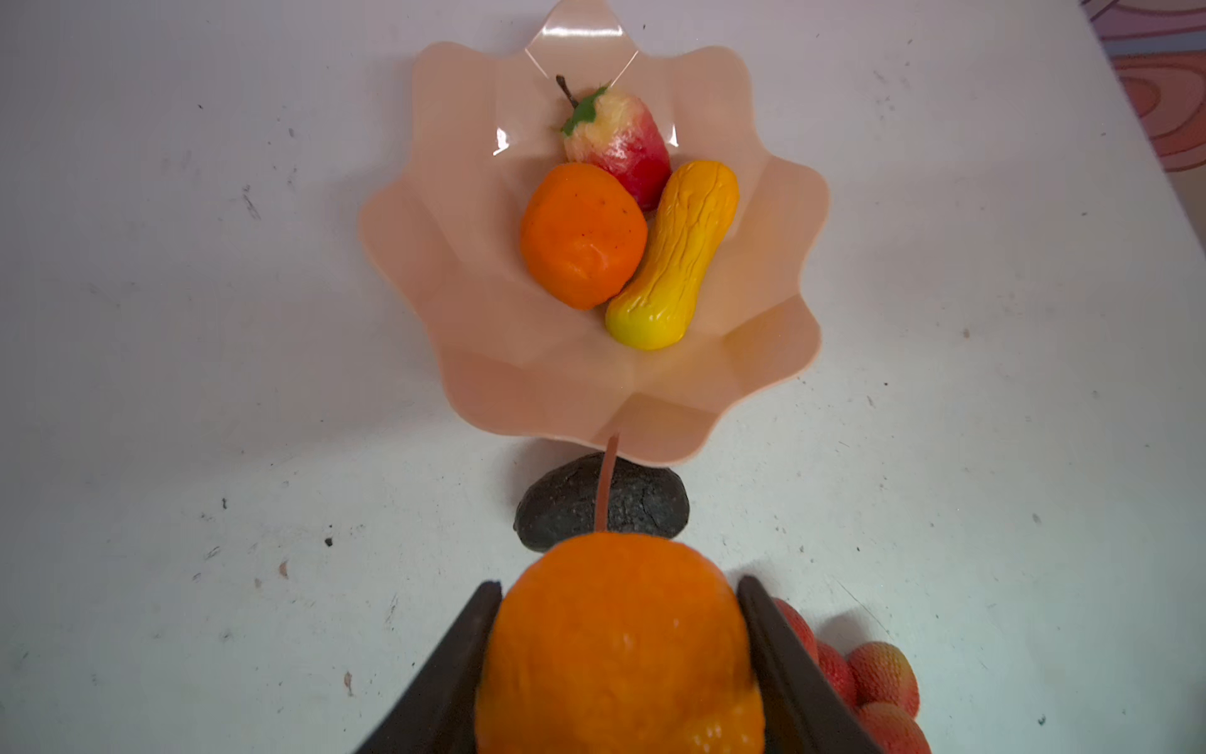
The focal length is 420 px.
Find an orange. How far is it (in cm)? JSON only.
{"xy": [620, 652], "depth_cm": 7.0}
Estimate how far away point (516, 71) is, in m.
0.250
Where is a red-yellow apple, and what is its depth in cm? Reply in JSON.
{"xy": [620, 143], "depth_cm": 24.6}
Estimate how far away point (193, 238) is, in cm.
24.6
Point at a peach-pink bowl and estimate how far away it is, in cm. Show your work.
Position in the image: (457, 294)
Endpoints: (506, 58), (714, 427)
Span in the image = sqrt((714 - 506)**2 + (427 - 58)**2) = 424 px
True span ~ 23.1 cm
Distance from the camera = focal length * true span / span in the image = 420 * 23.1 / 424 = 22.9 cm
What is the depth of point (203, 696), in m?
0.204
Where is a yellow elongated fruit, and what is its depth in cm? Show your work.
Position in the image: (673, 261)
Endpoints: (633, 347), (721, 163)
Span in the image = sqrt((721 - 633)**2 + (347 - 163)**2) = 204 px
True span ~ 11.7 cm
Distance from the camera = focal length * true span / span in the image = 420 * 11.7 / 204 = 24.1 cm
